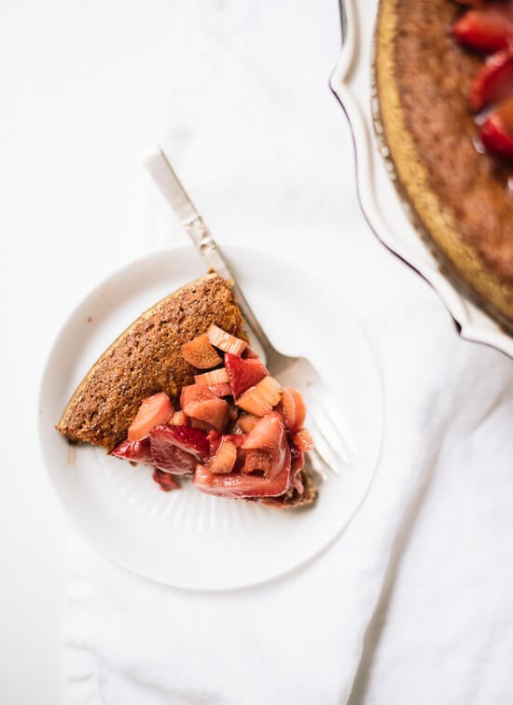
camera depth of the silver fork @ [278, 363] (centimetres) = 47.8
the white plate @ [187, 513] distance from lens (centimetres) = 47.7
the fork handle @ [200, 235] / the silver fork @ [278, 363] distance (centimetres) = 7.5
